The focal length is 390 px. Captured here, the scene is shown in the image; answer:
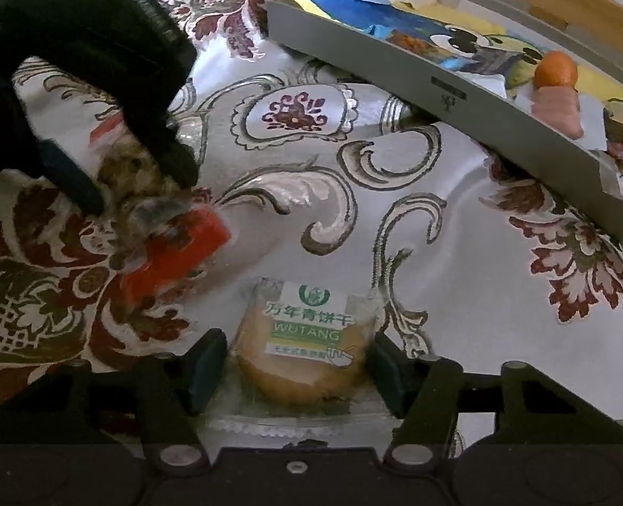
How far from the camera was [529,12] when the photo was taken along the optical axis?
0.335 metres

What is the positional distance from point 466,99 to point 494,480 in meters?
0.202

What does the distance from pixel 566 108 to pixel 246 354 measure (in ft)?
0.744

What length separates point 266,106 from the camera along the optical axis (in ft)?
0.777

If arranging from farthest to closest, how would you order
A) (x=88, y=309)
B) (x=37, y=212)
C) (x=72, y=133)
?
(x=72, y=133) → (x=37, y=212) → (x=88, y=309)

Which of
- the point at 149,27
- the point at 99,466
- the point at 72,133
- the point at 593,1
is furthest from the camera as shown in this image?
the point at 593,1

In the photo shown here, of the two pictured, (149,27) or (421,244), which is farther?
(421,244)

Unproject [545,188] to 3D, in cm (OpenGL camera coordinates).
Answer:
(13.1, 3.5, -19.1)

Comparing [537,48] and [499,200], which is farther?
[537,48]

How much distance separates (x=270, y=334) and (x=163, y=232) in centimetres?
8.4

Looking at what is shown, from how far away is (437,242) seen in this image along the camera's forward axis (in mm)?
188

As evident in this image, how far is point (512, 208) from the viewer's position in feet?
0.618

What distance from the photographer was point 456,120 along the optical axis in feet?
0.699

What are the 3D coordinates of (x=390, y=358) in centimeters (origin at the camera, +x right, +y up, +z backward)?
(2.3, -3.0, -11.0)

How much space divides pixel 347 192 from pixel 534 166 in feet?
0.351

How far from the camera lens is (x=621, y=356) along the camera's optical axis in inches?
5.61

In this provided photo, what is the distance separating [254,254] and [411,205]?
8.0cm

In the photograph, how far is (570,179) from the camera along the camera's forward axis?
17.5cm

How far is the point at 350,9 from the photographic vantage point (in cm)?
31.3

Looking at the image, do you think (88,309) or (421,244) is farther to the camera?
(421,244)

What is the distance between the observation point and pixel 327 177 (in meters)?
0.198

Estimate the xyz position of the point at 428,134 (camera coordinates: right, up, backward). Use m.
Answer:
(0.067, 0.067, -0.213)

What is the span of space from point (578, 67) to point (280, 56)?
0.303 meters
